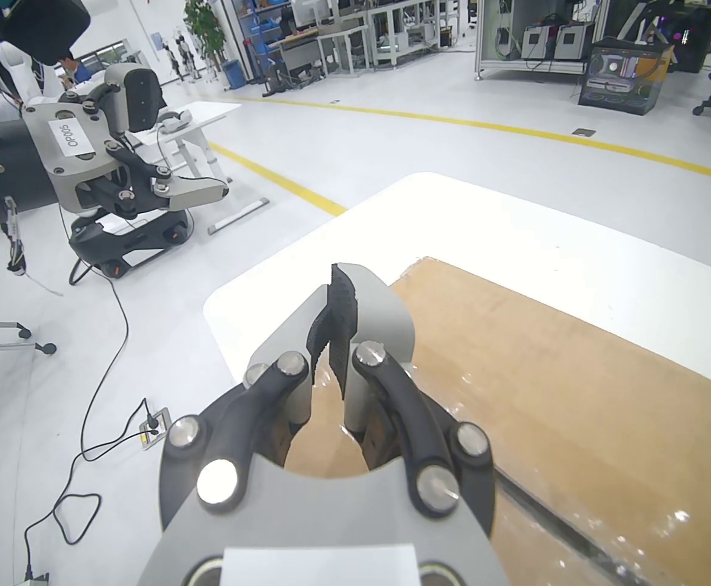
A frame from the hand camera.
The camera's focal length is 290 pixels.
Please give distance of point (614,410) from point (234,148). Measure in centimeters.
approx 360.8 cm

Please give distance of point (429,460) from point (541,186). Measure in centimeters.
approx 196.2 cm

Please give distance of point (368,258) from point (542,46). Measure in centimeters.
approx 340.1 cm

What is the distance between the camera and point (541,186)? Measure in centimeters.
Maybe 162.8 cm.

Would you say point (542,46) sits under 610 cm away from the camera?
Yes.

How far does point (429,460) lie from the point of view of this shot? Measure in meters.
Around 0.063 m.

